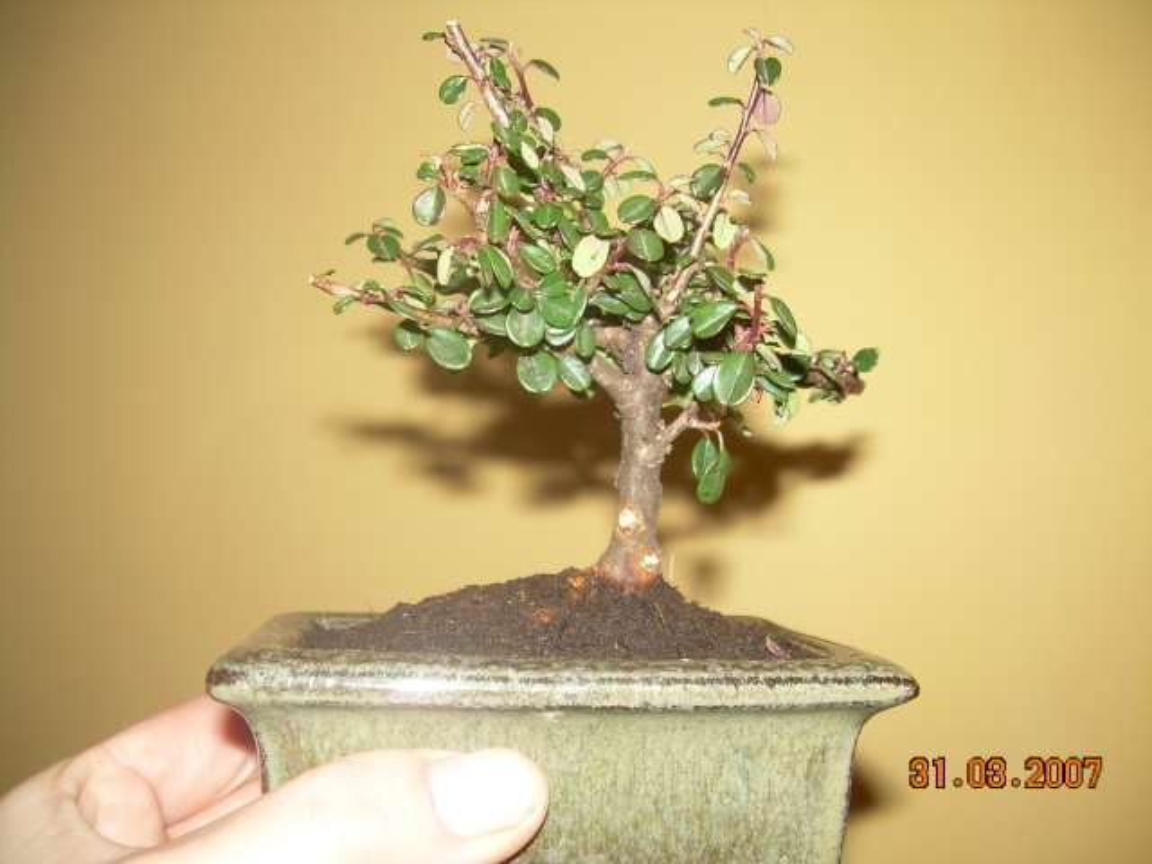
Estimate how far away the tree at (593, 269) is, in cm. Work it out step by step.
Edge pixels: (446, 22), (829, 401)
Actual size: about 10.7 cm
Apparent size = sqrt((829 - 446)^2 + (401 - 22)^2) = 539 px
Focal length: about 1260 px
Distance from the camera = focal length * actual size / apparent size = 1260 * 10.7 / 539 = 25.0 cm
